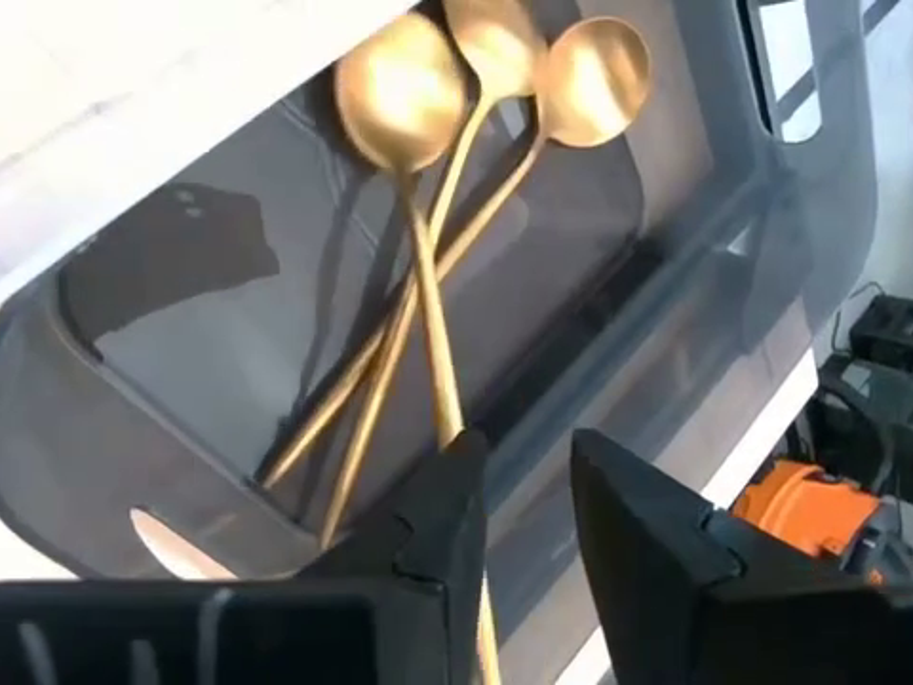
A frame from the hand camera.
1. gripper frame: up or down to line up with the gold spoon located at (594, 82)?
Up
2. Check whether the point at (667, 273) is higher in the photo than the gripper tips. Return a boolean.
True
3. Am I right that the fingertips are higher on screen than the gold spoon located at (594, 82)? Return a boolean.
False
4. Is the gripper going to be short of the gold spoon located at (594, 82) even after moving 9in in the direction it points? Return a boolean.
False
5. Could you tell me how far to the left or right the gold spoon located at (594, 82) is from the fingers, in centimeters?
Right by 2.5cm
